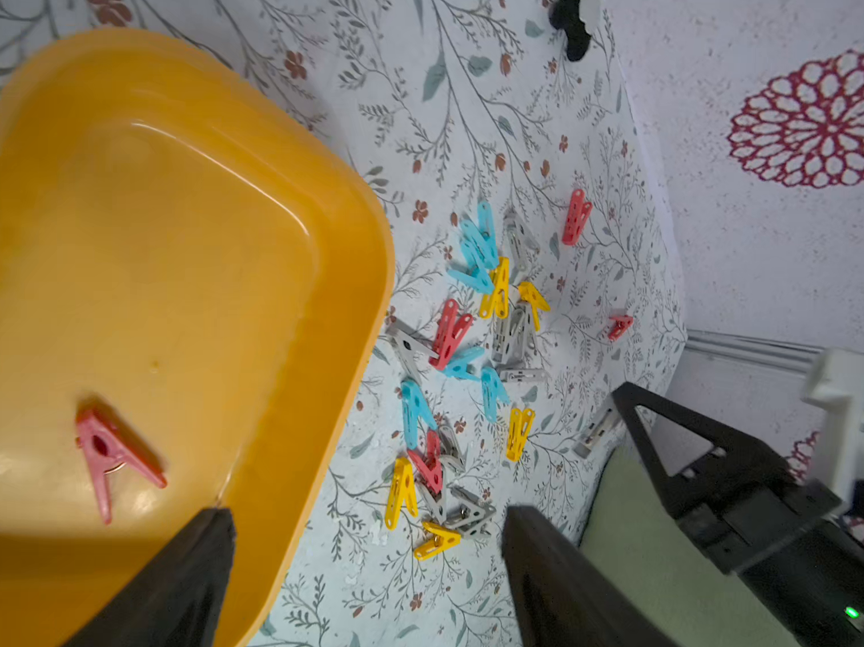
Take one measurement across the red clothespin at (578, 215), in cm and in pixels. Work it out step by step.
Real size: about 5.9 cm
Edges: (571, 245), (584, 192)
Size in the image = sqrt((584 - 571)^2 + (245 - 192)^2) = 55 px
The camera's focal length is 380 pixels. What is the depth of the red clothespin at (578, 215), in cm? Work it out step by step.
Distance from the camera = focal length * real size / size in the image = 380 * 5.9 / 55 = 40.8 cm
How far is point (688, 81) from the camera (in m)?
0.456
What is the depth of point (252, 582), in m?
0.200
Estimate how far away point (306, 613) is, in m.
0.294
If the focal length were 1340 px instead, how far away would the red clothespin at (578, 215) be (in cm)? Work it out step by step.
Distance from the camera = focal length * real size / size in the image = 1340 * 5.9 / 55 = 143.7 cm
